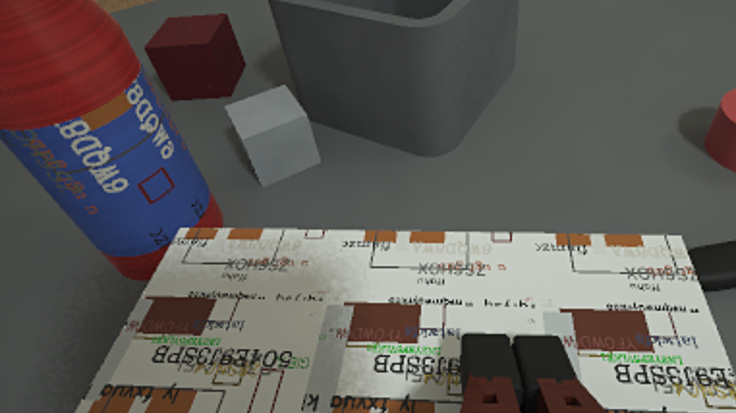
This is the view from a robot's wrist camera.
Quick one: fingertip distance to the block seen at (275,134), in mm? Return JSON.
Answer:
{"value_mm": 134}
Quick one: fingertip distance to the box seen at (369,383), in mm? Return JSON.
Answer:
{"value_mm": 32}
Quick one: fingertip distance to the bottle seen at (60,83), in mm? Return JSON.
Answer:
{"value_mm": 131}
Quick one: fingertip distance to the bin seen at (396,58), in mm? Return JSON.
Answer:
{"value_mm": 119}
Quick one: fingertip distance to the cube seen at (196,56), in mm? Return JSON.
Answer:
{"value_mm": 218}
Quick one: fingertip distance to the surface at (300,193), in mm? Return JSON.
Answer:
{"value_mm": 127}
